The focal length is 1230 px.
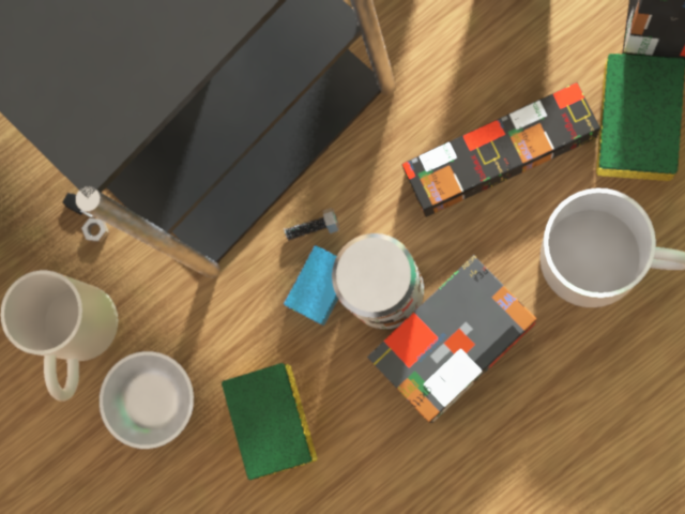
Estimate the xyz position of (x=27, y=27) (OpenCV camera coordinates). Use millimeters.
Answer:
(-199, -145, 777)

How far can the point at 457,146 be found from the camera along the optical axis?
1043mm

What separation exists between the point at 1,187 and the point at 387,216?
356 millimetres

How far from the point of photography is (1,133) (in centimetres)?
113.4

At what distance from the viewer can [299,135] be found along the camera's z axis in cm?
109.0

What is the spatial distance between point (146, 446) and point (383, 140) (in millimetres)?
337

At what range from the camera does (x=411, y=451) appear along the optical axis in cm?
104.9

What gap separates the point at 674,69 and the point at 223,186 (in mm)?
402

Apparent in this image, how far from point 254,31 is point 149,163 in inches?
7.84

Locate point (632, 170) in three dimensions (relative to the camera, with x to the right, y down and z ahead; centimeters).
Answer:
(24.3, -7.2, 102.8)

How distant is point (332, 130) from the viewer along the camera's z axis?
108.7 cm

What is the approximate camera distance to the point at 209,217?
1089 millimetres

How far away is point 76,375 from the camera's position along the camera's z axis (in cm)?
106.6

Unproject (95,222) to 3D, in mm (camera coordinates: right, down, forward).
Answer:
(-221, -31, 1100)

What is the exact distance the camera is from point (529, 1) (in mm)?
1092

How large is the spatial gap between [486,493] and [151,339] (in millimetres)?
322

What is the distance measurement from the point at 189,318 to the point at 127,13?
0.380 meters

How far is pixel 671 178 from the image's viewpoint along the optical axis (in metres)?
1.042
